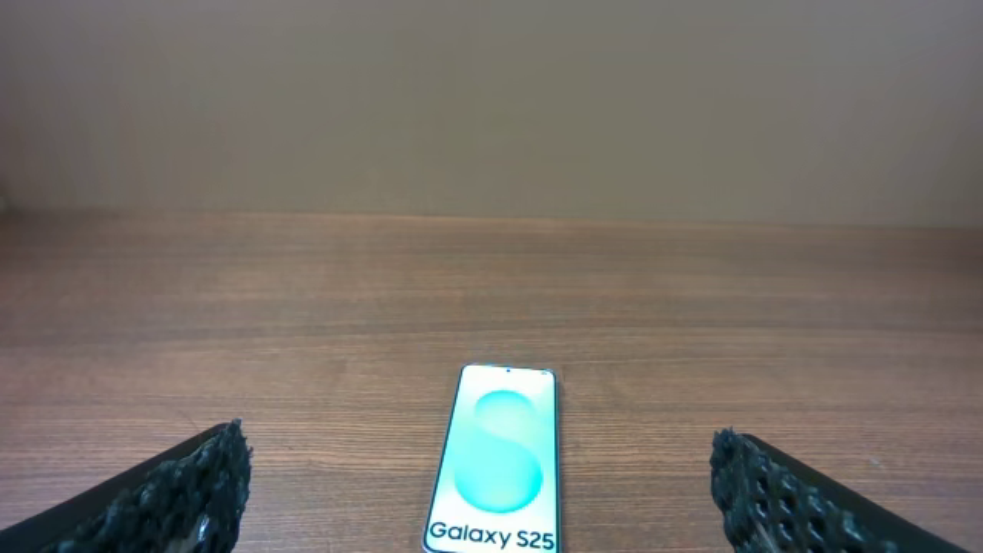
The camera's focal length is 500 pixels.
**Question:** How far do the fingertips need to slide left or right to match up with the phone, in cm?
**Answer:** right: 0.3

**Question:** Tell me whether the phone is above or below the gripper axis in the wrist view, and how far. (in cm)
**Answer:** down: 14.9

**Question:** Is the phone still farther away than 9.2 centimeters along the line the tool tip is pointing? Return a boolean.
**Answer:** true

